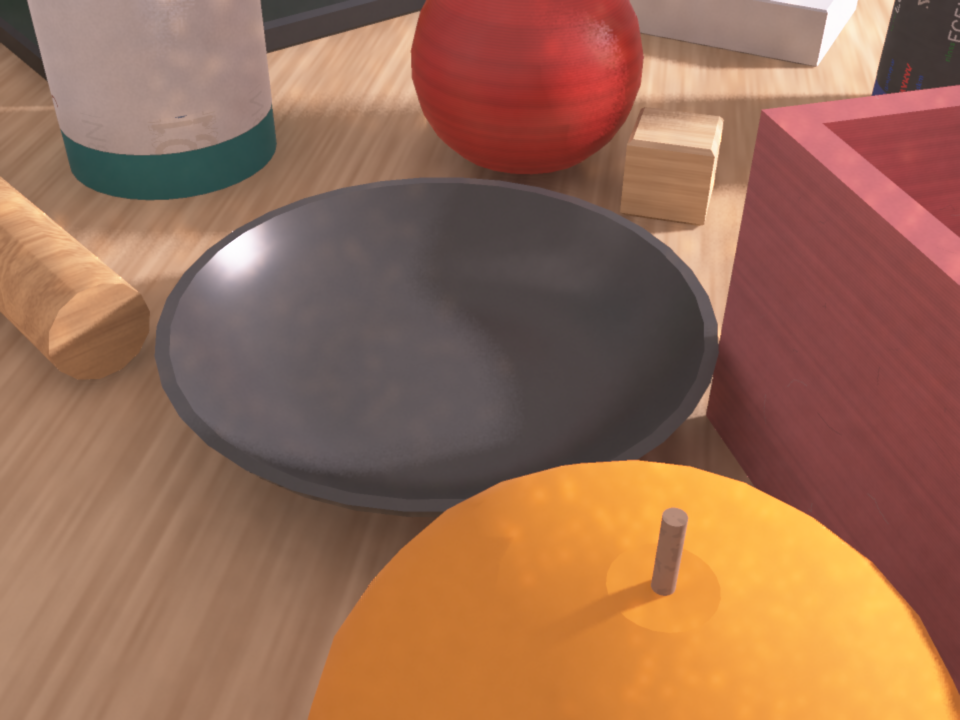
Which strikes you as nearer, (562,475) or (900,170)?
(562,475)

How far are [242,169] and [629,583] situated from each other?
0.248 m

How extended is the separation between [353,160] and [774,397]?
0.177 meters

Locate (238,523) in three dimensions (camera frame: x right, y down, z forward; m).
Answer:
(-0.049, 0.033, 0.218)

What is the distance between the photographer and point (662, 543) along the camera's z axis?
105 mm

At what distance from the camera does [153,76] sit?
297mm

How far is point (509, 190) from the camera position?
0.281 m

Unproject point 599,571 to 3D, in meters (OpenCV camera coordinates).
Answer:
(0.012, 0.022, 0.112)

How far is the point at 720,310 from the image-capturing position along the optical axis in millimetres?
278

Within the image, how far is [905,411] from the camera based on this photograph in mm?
172

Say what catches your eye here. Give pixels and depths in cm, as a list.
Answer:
- block (671, 166): 30.1 cm

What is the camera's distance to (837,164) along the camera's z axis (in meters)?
0.183

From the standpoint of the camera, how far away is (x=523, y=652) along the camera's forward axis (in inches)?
4.18

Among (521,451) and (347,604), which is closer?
(347,604)

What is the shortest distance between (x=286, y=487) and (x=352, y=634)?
0.073m

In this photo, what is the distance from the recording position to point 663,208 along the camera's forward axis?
310 mm

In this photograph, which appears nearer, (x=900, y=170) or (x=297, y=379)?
(x=900, y=170)

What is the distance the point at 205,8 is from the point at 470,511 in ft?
0.702
